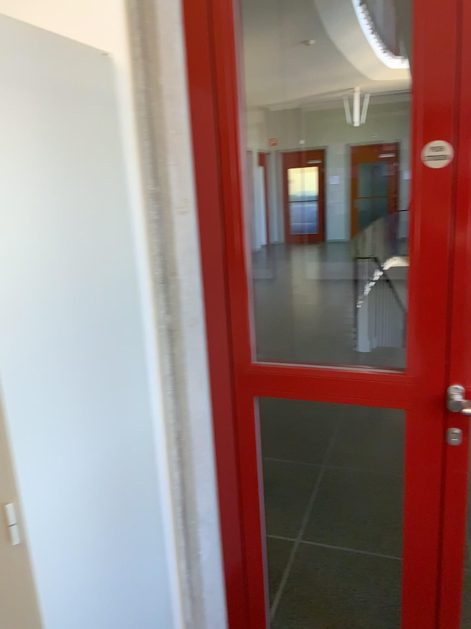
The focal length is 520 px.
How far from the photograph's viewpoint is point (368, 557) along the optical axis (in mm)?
2242

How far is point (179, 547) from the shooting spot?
1587 mm

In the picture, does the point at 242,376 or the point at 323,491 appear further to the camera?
the point at 323,491

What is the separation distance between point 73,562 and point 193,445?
451 mm

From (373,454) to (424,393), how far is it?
192 cm

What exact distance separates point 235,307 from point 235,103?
53 centimetres

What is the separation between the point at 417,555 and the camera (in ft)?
4.65

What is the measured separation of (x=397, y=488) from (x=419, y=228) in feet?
6.27

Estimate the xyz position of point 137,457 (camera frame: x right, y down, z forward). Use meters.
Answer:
(-0.26, 0.40, 1.40)

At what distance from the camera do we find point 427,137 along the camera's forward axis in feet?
3.76

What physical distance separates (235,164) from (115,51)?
16.3 inches

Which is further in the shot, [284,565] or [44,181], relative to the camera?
[284,565]

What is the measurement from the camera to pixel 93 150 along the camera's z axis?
46.8 inches

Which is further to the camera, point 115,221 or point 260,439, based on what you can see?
point 260,439

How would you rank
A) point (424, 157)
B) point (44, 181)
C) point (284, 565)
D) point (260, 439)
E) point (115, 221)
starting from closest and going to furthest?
point (44, 181) < point (424, 157) < point (115, 221) < point (260, 439) < point (284, 565)

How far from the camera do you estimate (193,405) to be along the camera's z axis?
4.83ft

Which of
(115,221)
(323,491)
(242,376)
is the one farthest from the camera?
(323,491)

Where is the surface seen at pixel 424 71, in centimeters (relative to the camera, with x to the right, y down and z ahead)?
(42, -52, 115)

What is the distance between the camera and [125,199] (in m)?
1.31

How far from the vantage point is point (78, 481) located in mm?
1171

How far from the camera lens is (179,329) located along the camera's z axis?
4.68 ft

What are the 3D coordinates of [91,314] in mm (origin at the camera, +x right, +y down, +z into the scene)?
(-329, 16, 1198)

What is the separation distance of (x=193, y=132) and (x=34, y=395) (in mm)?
758
